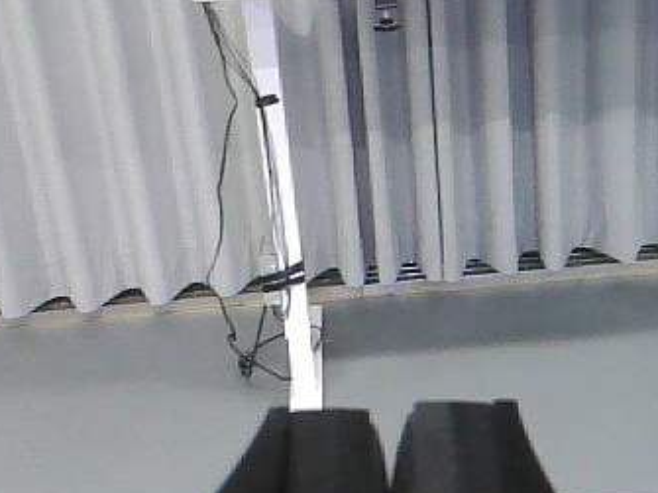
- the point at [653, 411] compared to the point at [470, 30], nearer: The point at [653, 411].
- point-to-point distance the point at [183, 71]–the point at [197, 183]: 0.26 m.
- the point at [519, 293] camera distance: 2.16 m.
